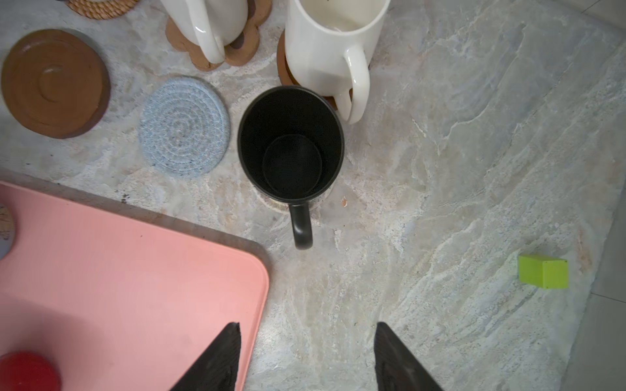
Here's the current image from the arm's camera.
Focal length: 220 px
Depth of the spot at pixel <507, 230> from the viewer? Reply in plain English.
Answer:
The camera sees the spot at pixel <507, 230> at a depth of 0.278 meters.
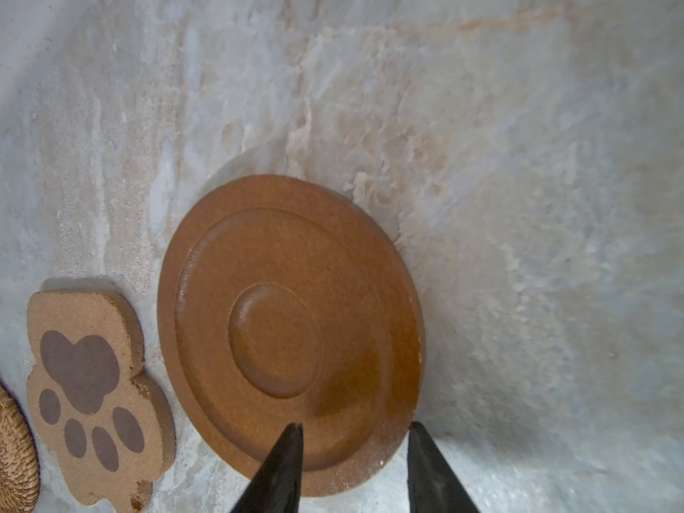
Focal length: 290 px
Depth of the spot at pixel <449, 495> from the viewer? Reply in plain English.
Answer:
The camera sees the spot at pixel <449, 495> at a depth of 0.059 meters.
